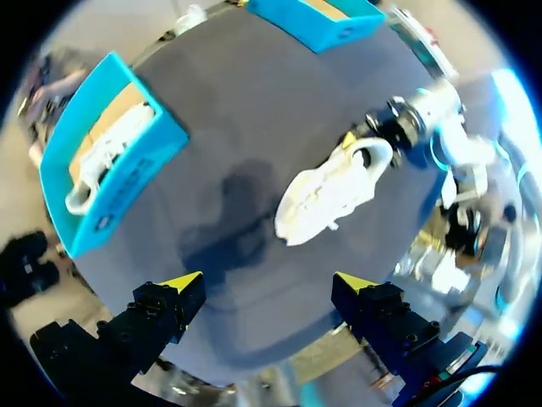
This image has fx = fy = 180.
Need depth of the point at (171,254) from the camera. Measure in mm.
about 354 millimetres
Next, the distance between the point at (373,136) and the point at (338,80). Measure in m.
about 0.194 metres
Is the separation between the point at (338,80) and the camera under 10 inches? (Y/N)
N
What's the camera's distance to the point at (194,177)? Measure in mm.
about 346 millimetres
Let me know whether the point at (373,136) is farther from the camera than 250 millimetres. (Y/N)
Y
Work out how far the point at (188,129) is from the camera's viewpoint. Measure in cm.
about 33.2 centimetres
